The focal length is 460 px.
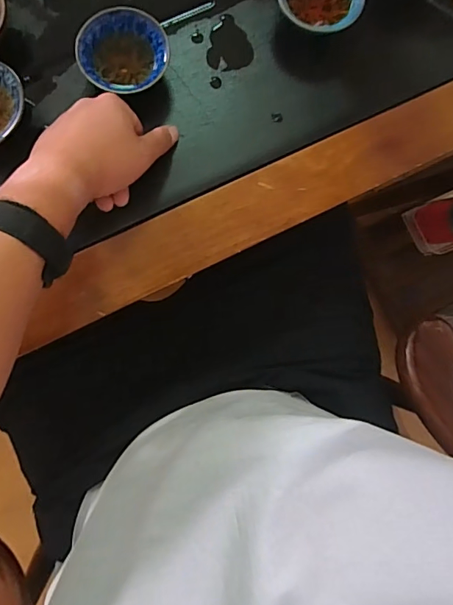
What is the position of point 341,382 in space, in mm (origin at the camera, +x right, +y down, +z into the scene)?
(130, 87, 565)

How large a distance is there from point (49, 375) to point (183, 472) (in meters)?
0.273

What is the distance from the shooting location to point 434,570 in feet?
0.815

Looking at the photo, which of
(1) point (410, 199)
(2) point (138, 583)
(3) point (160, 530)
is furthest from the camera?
(1) point (410, 199)

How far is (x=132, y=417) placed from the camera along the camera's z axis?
603 millimetres

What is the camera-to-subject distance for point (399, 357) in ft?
1.861

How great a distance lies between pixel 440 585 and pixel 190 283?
1.475 feet

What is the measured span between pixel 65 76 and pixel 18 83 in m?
0.057

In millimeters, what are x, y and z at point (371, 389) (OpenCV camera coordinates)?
(170, 98, 589)

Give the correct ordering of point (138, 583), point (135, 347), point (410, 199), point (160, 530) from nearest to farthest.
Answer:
point (138, 583)
point (160, 530)
point (135, 347)
point (410, 199)

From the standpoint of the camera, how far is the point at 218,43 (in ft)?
1.455

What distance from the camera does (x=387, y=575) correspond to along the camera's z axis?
0.849ft

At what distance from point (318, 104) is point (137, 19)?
0.670 ft

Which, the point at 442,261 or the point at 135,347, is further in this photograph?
the point at 442,261

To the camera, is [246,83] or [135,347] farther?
[135,347]

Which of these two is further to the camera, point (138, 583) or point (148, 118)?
point (148, 118)

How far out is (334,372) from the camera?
22.43 inches

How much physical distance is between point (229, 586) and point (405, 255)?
1042 millimetres

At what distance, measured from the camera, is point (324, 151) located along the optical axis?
1.485ft

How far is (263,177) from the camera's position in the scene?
0.447 metres

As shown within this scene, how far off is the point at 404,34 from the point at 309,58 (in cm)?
10.6

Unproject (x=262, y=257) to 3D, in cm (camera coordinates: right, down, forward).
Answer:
(4.8, -6.3, 62.6)

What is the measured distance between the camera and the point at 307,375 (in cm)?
56.1
